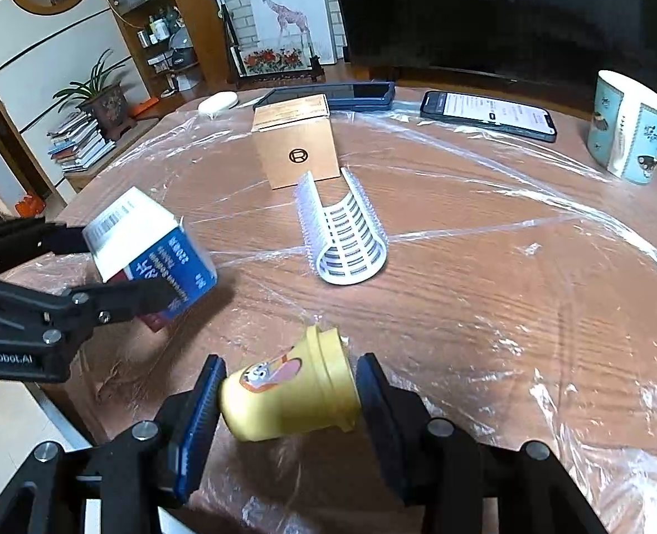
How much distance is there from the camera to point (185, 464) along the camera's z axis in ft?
0.207

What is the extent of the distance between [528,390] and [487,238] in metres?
0.101

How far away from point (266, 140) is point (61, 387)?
23.4cm

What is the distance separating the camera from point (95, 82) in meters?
1.306

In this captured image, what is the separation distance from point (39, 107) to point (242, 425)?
1912 millimetres

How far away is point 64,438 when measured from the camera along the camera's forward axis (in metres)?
0.132

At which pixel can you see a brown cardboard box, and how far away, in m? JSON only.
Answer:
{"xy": [298, 147], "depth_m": 0.243}

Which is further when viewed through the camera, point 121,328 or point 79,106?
point 79,106

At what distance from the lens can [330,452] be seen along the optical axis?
13.7 centimetres

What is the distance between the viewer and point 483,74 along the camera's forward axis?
3.320 ft

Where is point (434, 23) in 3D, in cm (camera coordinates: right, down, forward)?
(39.1, -83.8, 92.8)

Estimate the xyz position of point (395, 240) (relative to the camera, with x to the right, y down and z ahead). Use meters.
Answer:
(0.043, -0.017, 0.215)

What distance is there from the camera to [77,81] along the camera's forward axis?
1.247 m

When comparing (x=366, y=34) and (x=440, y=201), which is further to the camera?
(x=366, y=34)

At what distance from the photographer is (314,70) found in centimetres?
130.9

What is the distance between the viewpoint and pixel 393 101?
0.348 meters

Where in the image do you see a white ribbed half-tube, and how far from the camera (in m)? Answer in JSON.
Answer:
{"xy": [346, 237], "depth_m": 0.215}

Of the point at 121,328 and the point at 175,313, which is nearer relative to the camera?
the point at 175,313

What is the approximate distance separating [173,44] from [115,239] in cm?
194.9

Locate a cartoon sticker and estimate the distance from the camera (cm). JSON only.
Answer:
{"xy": [260, 374], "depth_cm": 10.1}
